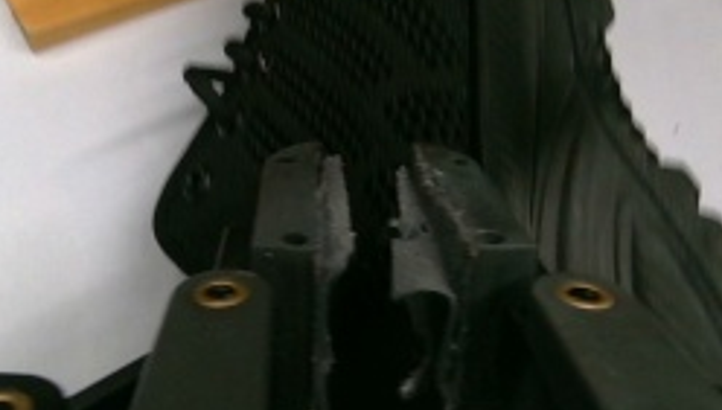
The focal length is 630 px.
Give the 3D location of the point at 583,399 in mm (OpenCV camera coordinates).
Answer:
(21, 18, 62)

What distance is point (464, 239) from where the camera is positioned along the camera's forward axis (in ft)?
0.27

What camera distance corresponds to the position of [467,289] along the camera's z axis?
0.08 m

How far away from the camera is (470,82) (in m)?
0.13

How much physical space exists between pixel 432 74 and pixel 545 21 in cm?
3.2

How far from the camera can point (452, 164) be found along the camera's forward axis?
0.346 ft

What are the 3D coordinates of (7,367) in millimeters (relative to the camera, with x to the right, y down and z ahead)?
(-90, 41, 155)

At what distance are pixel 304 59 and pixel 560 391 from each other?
0.11 meters

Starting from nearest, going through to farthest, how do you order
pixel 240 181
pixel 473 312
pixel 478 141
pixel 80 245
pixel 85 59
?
pixel 473 312, pixel 478 141, pixel 240 181, pixel 80 245, pixel 85 59

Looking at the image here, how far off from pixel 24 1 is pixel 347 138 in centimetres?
13.9

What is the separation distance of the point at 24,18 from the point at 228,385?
0.19 metres

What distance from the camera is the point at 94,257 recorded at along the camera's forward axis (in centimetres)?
17.3

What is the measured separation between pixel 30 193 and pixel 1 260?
0.02 metres

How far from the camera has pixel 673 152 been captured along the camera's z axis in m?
0.23

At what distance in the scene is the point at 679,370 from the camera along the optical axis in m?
0.06

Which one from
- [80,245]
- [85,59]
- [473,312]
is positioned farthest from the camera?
[85,59]

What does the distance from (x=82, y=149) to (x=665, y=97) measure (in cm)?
21.1

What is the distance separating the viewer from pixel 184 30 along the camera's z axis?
0.22m

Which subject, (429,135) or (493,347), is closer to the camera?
(493,347)

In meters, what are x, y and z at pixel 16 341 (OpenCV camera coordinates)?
(-0.090, 0.036, 0.159)

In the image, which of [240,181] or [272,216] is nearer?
[272,216]

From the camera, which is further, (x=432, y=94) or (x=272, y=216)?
(x=432, y=94)

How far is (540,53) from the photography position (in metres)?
0.14
